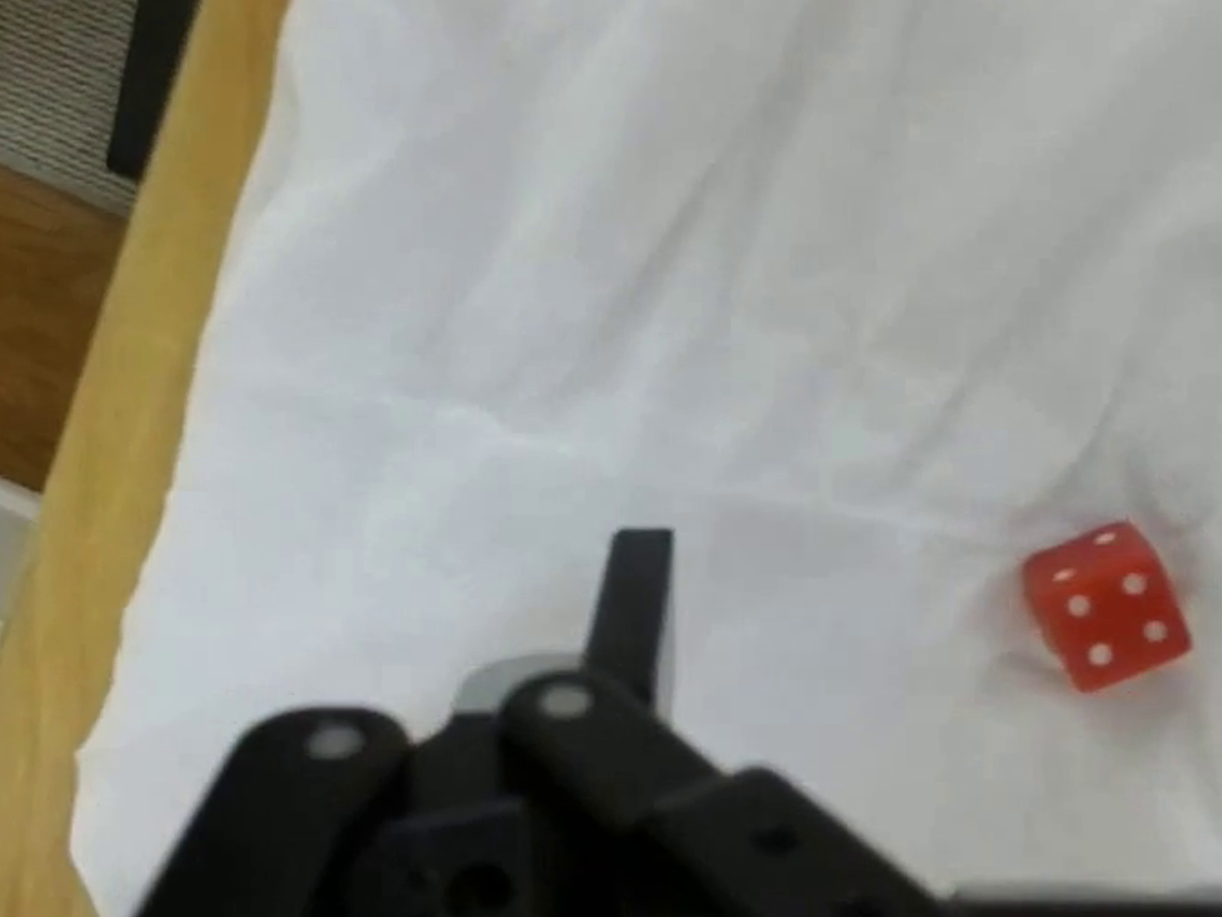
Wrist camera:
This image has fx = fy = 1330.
(1) Tell me if the small red dice would slide into a 2.9 cm opening without touching the sides. Answer in JSON.
Solution: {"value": true}
(2) Checking: how far is the small red dice from my camera right now in centimetres? Answer in JSON.
Solution: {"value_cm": 16.9}
(3) From where this photo was taken, how far away is the white paper towel in centimetres? Answer in JSON.
Solution: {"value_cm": 16.6}
